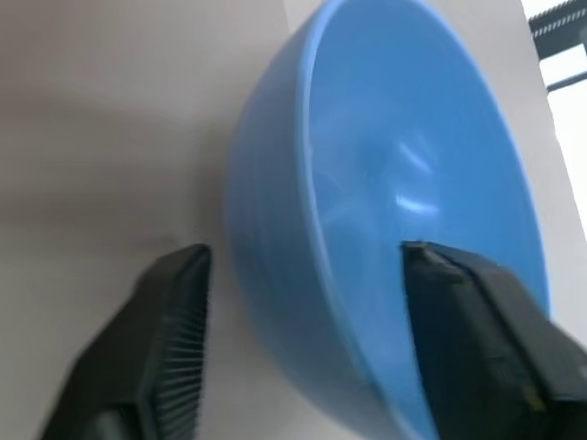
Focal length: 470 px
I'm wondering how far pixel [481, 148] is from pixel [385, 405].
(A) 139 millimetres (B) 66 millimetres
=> A
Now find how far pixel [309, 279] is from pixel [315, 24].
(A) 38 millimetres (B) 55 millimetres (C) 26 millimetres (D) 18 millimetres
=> B
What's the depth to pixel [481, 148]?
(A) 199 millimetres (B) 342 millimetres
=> A
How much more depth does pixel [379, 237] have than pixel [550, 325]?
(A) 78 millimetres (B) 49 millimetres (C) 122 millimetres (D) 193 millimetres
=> C
